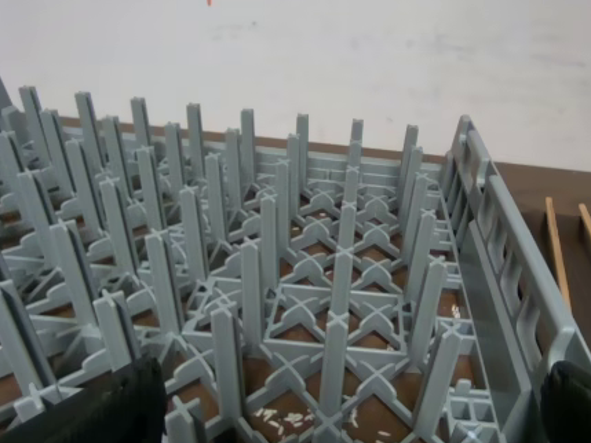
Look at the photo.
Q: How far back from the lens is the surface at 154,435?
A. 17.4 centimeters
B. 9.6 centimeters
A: B.
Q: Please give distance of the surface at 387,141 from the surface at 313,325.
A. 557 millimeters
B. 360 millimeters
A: B.
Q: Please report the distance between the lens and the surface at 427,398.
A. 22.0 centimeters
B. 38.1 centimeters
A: A.
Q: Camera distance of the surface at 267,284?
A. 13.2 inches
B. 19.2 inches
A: A.
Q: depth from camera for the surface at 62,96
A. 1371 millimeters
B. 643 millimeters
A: B.
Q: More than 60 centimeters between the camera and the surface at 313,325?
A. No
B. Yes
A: A.
